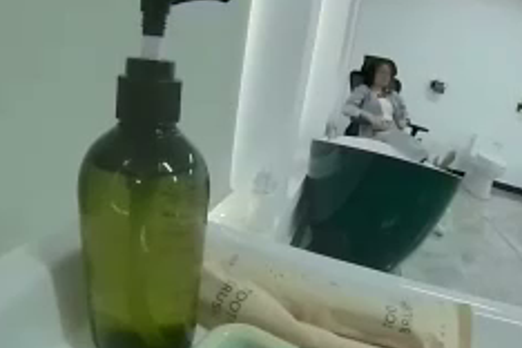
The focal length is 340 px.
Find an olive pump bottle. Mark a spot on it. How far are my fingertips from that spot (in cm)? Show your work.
Where the fingertips would meet: at (274, 343), depth: about 11.0 cm
Olive pump bottle: at (146, 188), depth: about 12.4 cm
Forward = object depth - fingertip depth = 12.4 - 11.0 = 1.4 cm
Right of the fingertips: about -4.8 cm
Down from the fingertips: about -5.3 cm
Straight-line distance = sqrt(forward^2 + right^2 + down^2) = sqrt(1.4^2 + (-4.8)^2 + (-5.3)^2) = 7.3 cm
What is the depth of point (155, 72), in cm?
12.1
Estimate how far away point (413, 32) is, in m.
3.171
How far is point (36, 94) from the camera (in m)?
0.350
